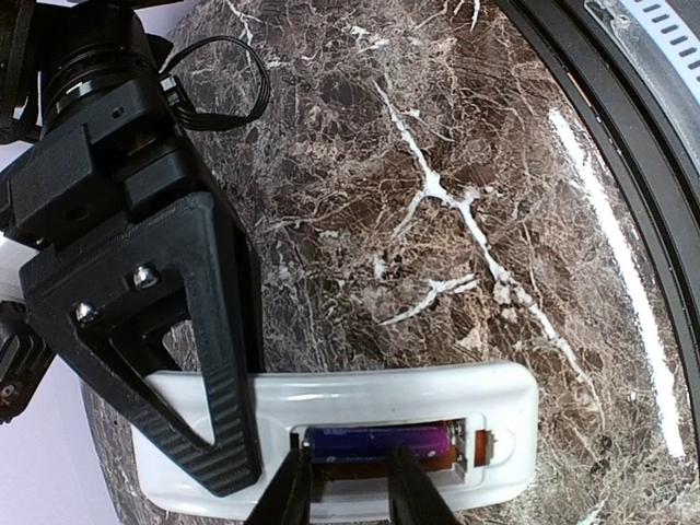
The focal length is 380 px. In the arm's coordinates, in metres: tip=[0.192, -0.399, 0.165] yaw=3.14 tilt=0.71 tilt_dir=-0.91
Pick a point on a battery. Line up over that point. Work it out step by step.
Battery: at (383, 440)
Going straight down, the gripper lands at: (349, 462)
Error right in the image ≈ 0.008 m
Error up in the image ≈ 0.007 m
Image right, in the arm's axes = (cos(yaw), sin(yaw)) = (cos(3.14), sin(3.14)) = (-1.000, 0.002)
Image up, in the arm's axes = (-sin(yaw), cos(yaw)) = (-0.002, -1.000)
Move = error right × image right + error up × image up = 0.008 × (-1.000, 0.002) + 0.007 × (-0.002, -1.000) = (-0.008, -0.007) m
New position = tip + move = (0.192, -0.399) + (-0.008, -0.007) = (0.184, -0.406) m
Length of the move = √((-0.008)² + (-0.007)²) = 0.011 m
Lined up before the move (within 0.02 m)? 0.011 < 0.02, so yes
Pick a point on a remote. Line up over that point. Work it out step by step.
Remote: at (508, 396)
Going straight down, the gripper lands at: (349, 462)
Error right in the image ≈ 0.039 m
Error up in the image ≈ 0.015 m
Image right, in the arm's axes = (cos(yaw), sin(yaw)) = (cos(3.14), sin(3.14)) = (-1.000, 0.002)
Image up, in the arm's axes = (-sin(yaw), cos(yaw)) = (-0.002, -1.000)
Move = error right × image right + error up × image up = 0.039 × (-1.000, 0.002) + 0.015 × (-0.002, -1.000) = (-0.039, -0.015) m
New position = tip + move = (0.192, -0.399) + (-0.039, -0.015) = (0.153, -0.414) m
Length of the move = √((-0.039)² + (-0.015)²) = 0.042 m
Lined up before the move (within 0.02 m)? 0.042 ≥ 0.02, so no
